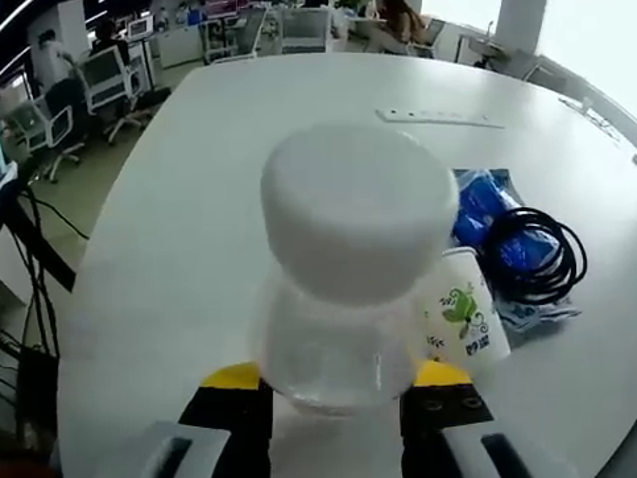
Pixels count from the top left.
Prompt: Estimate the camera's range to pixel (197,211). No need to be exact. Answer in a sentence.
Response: I'd estimate 29 centimetres.

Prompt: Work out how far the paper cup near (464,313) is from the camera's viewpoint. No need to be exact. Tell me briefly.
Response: 15 centimetres from the camera.

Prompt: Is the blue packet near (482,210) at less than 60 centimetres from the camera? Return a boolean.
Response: True

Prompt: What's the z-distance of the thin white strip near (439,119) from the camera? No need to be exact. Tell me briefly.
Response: Somewhere near 46 centimetres.

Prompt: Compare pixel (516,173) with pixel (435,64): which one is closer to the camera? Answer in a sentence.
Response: That would be pixel (516,173).

